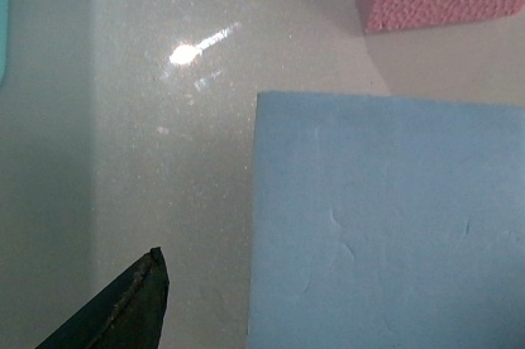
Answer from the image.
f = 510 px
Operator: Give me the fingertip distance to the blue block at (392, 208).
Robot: 1 cm
